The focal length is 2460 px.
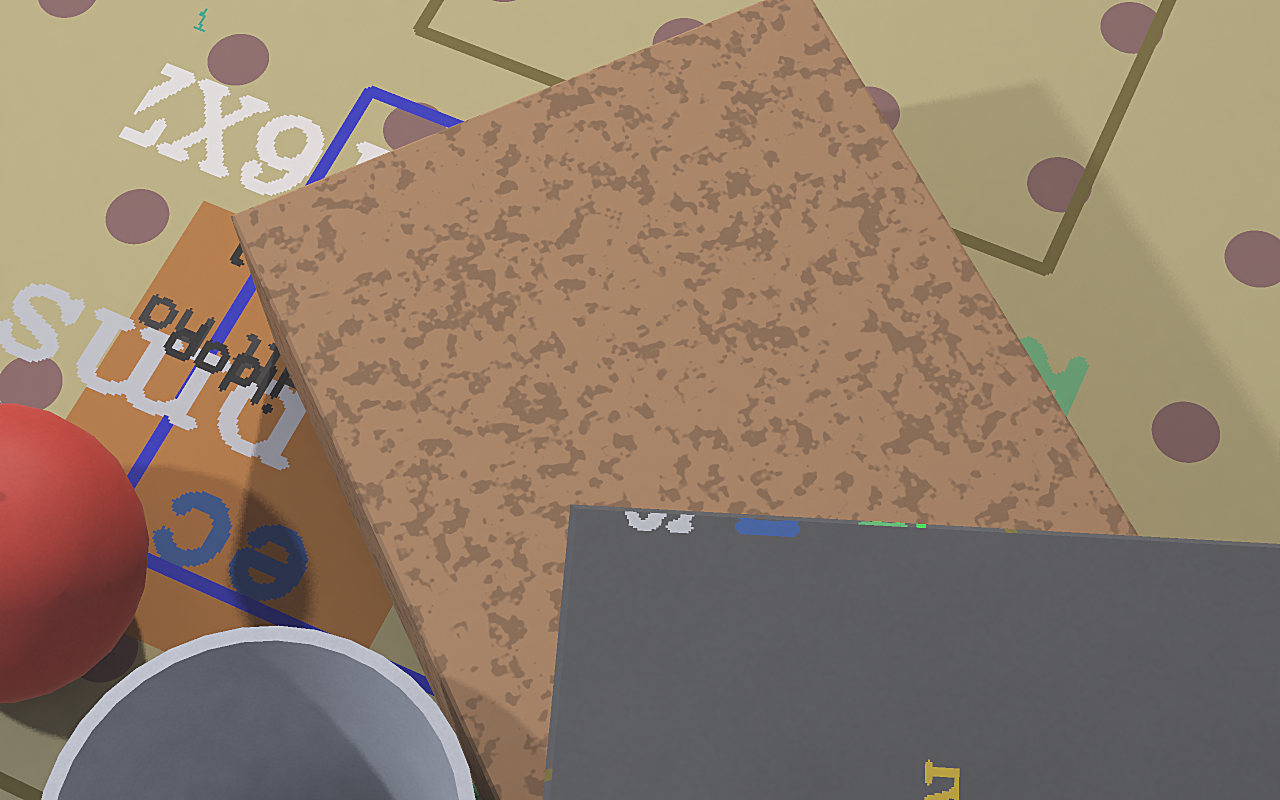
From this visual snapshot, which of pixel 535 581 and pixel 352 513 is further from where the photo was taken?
pixel 352 513

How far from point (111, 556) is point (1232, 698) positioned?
0.318 meters

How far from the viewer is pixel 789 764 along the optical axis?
0.806ft

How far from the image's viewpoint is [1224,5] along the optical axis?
0.621 metres

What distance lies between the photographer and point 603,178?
53.3 cm

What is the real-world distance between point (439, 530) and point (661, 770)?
25.5 centimetres

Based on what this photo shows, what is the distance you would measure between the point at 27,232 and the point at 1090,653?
0.408 meters

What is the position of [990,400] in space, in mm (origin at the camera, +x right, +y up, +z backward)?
(72, 0, -507)

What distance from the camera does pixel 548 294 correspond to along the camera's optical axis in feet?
1.708

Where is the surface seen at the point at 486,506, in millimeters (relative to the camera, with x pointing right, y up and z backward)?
(-31, -22, -499)

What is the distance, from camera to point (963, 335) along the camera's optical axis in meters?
0.513

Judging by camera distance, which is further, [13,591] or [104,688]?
[104,688]

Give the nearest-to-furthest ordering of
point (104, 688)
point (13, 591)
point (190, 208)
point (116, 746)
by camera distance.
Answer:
point (116, 746) < point (13, 591) < point (104, 688) < point (190, 208)

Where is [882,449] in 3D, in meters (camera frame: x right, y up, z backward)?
(0.050, -0.010, -0.502)

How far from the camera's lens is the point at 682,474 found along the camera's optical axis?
0.501 meters

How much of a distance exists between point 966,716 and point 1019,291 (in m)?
0.349

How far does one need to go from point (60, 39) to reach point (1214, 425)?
0.303m

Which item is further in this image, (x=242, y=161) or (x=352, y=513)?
(x=242, y=161)

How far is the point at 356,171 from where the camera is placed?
1.757 feet

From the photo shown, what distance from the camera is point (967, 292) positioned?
51.8cm

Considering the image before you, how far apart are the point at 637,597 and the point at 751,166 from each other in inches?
11.39

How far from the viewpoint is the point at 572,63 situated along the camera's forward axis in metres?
0.619

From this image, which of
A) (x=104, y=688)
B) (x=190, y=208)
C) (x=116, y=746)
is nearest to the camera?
(x=116, y=746)
